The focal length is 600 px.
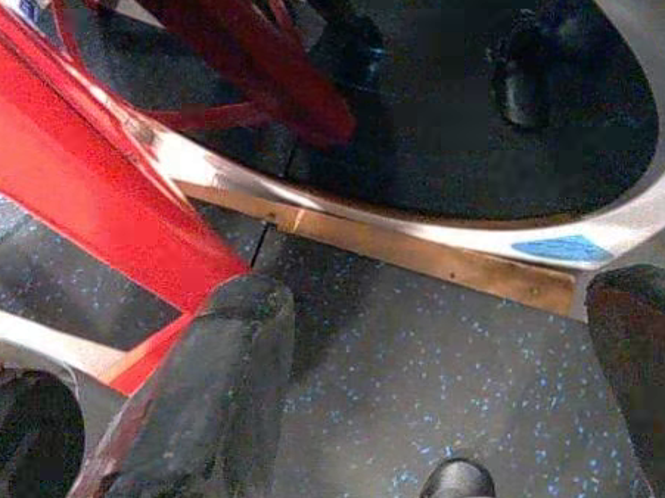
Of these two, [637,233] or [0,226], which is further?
[0,226]

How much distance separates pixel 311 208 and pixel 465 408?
311 millimetres

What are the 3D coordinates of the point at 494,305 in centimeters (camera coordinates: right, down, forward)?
(17.4, 6.1, 63.5)

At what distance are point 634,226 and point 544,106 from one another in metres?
0.158

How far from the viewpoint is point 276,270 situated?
0.692 meters

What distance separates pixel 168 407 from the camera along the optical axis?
0.061m

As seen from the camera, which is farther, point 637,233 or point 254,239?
point 254,239

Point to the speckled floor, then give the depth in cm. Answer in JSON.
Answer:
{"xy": [463, 342], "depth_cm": 63.0}

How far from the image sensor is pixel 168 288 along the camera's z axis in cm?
49.0

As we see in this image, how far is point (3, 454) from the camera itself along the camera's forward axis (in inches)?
11.79

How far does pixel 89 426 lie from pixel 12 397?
71 mm

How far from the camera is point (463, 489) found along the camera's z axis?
56.9 centimetres

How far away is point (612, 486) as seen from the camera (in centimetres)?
57.0

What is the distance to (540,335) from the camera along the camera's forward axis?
0.618 meters

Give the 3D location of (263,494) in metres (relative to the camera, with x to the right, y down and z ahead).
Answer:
(-0.009, 0.031, 0.074)

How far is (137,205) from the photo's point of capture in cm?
42.0

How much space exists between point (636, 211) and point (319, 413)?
37.3 cm

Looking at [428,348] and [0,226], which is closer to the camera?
[428,348]
